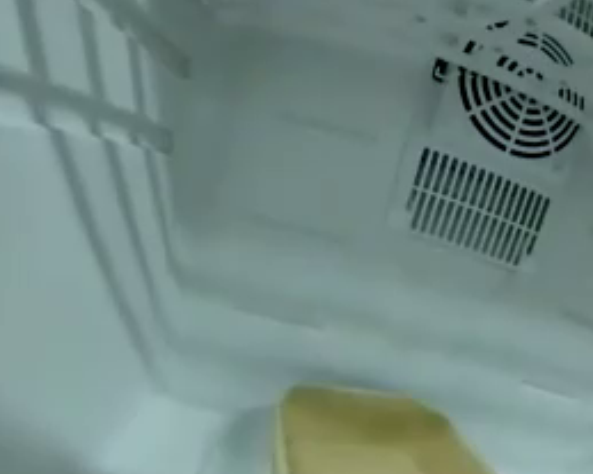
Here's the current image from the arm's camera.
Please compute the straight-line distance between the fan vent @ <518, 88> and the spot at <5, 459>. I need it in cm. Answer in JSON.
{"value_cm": 29.7}

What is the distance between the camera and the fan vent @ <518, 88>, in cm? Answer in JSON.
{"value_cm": 18.5}

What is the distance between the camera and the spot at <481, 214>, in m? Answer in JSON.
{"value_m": 0.209}

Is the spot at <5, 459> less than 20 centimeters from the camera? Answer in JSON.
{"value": true}

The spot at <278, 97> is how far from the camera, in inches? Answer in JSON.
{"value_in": 8.3}

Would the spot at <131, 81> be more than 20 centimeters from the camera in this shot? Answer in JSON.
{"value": false}

